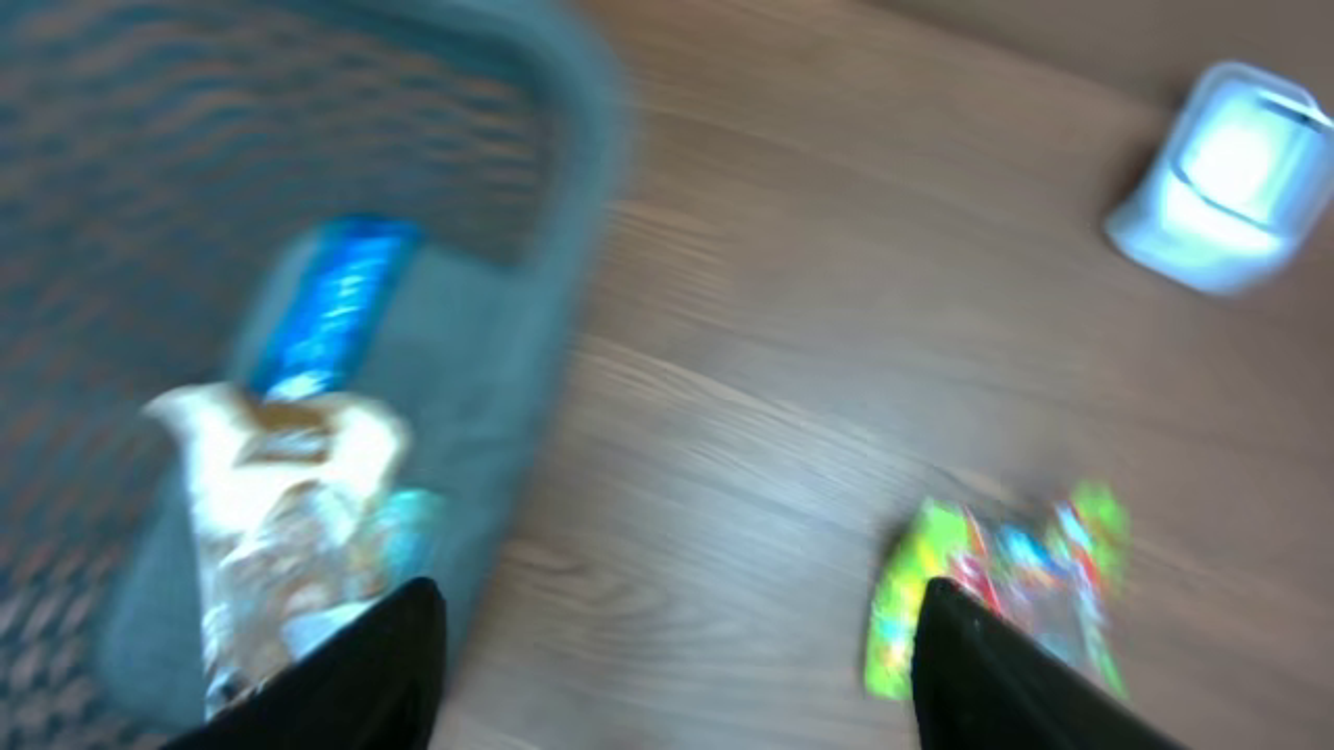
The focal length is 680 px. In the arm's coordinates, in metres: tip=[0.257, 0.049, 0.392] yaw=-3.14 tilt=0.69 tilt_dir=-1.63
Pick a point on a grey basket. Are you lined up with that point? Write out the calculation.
Grey basket: pixel (219, 121)
Spot straight below the gripper: (638, 555)
Error right in the picture ≈ -0.242 m
Error up in the picture ≈ 0.235 m
Picture right, in the arm's axes = (cos(yaw), sin(yaw)) = (cos(-3.14), sin(-3.14)) = (-1.000, -0.002)
Picture up, in the arm's axes = (-sin(yaw), cos(yaw)) = (0.002, -1.000)
Move = error right · picture right + error up · picture up = -0.242 · (-1.000, -0.002) + 0.235 · (0.002, -1.000) = (0.242, -0.235) m
Target = tip + move = (0.257, 0.049) + (0.242, -0.235) = (0.499, -0.186) m
Distance to move = √(0.242² + (-0.235)²) = 0.337 m
Lined up (within 0.02 m)? 0.337 ≥ 0.02, so no
